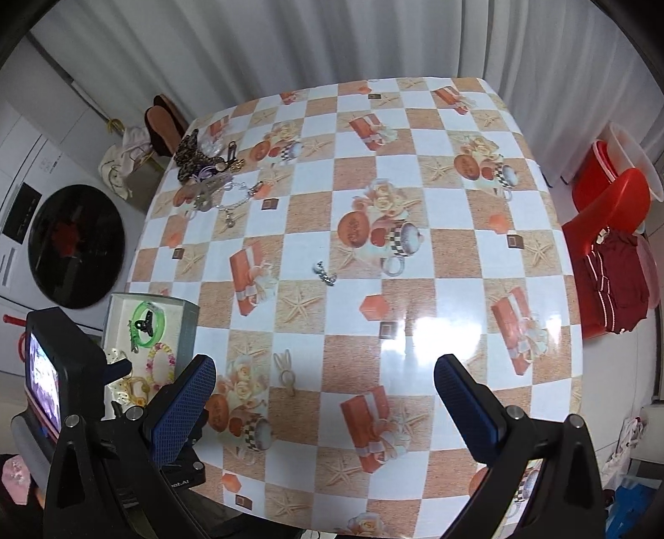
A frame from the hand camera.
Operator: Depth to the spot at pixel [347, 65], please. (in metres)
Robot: Approximately 0.621 meters.
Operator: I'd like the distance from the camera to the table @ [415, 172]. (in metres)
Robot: About 0.346 meters.
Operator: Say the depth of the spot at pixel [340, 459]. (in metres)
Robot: The spot at pixel [340, 459] sits about 0.235 meters away.
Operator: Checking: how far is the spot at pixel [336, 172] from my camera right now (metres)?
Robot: 0.372 meters, roughly.
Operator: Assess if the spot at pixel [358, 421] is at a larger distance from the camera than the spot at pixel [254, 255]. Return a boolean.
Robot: False
